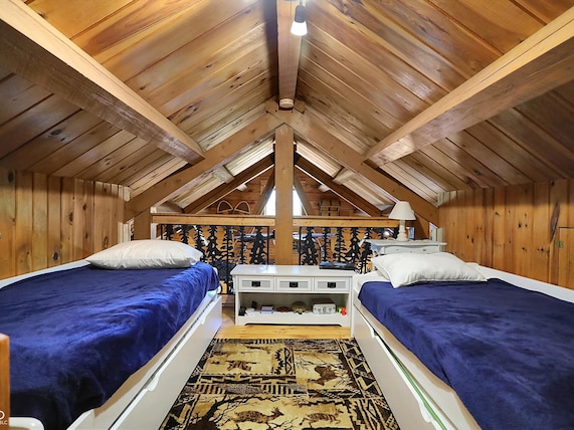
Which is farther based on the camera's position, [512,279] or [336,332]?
[336,332]

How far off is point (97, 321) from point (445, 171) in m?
2.68

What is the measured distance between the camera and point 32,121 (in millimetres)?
1738

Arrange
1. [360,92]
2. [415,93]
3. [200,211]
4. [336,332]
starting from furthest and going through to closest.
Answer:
[200,211]
[336,332]
[360,92]
[415,93]

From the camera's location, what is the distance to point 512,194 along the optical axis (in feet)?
7.79

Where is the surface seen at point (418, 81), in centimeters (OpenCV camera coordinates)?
(72, -72, 185)

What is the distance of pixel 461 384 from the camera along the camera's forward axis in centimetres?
105

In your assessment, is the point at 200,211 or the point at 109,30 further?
the point at 200,211

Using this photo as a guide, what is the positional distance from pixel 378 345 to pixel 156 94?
1996mm

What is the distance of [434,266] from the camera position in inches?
89.6

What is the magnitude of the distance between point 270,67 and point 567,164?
2.09 m

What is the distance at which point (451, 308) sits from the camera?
166 cm

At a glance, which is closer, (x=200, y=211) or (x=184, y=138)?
(x=184, y=138)

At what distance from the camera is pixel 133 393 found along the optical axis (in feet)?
4.53

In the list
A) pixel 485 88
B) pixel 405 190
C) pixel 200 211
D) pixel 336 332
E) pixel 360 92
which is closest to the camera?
pixel 485 88

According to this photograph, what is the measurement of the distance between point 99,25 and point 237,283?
2.18 m

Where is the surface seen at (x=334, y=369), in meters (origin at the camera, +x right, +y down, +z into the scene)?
(0.31, 1.01, 2.25)

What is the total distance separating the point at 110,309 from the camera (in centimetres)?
157

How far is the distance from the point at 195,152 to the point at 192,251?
933mm

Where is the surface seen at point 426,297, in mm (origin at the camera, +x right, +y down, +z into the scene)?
(775, 459, 1883)

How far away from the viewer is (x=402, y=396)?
1541 millimetres

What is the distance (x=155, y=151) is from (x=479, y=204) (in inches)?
109

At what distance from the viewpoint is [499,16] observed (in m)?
1.21
